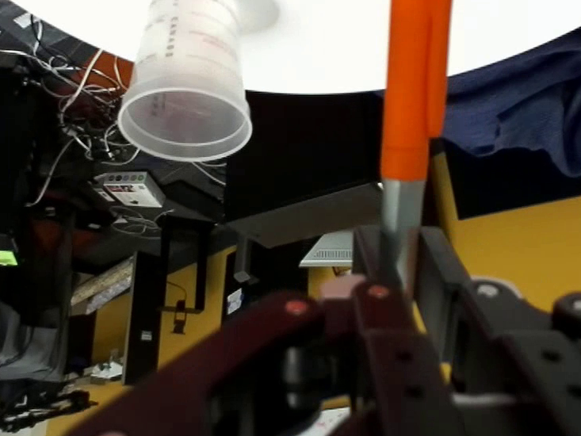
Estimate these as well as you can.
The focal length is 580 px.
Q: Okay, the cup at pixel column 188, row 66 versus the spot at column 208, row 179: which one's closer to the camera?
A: The cup at pixel column 188, row 66.
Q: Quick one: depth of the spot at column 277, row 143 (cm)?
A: Close to 156.9 cm.
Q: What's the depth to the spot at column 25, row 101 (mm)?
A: Approximately 1604 mm.
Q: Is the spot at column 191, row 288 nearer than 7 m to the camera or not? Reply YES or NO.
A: YES
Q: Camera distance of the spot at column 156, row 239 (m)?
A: Roughly 2.837 m from the viewpoint.
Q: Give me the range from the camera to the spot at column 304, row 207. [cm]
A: About 149.9 cm.
